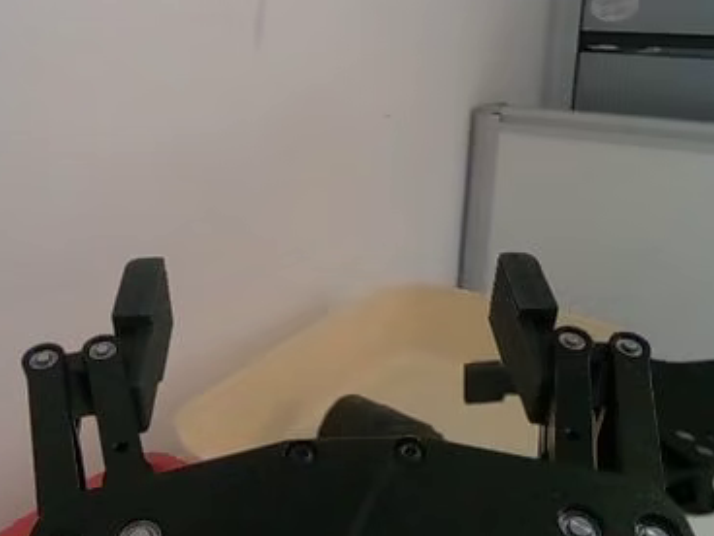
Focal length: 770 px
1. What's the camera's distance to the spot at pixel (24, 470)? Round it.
47 centimeters
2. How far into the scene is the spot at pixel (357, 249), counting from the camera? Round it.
76 centimeters
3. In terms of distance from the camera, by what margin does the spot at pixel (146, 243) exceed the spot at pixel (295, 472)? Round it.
39 centimeters
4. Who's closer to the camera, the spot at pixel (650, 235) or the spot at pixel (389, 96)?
The spot at pixel (389, 96)
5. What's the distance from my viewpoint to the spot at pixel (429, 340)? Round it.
78 centimeters
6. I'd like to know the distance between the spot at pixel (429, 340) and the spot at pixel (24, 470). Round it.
42 centimeters
